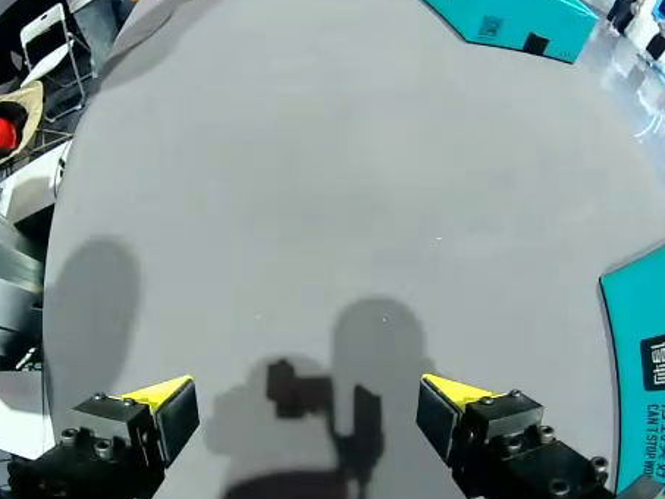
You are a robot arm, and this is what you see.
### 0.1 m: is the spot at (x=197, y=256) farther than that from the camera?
yes

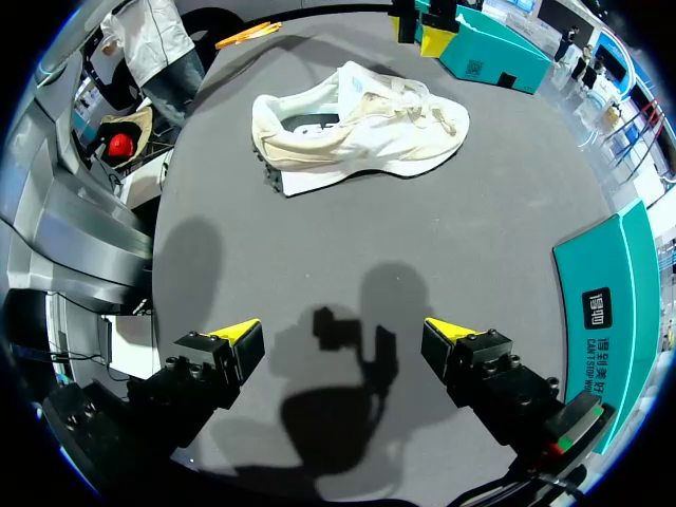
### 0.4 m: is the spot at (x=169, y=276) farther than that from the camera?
no

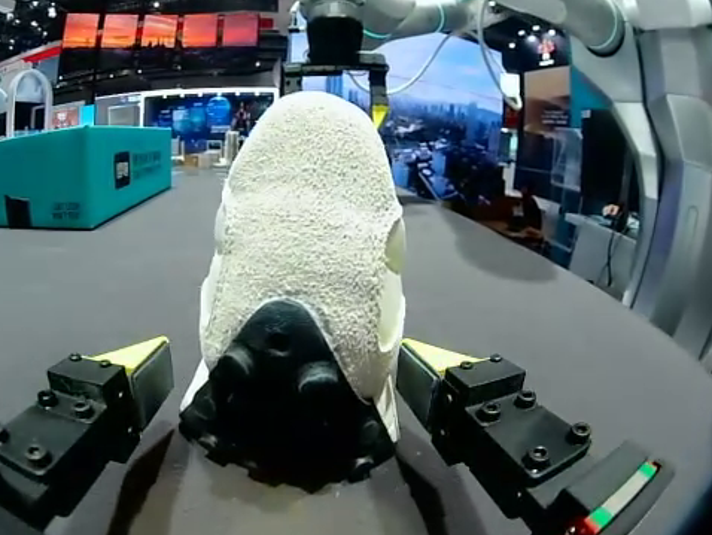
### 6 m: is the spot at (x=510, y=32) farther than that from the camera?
no

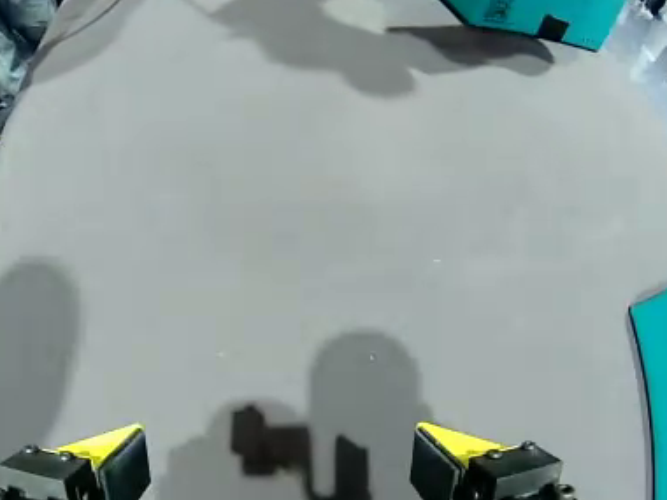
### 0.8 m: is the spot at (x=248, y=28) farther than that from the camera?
no

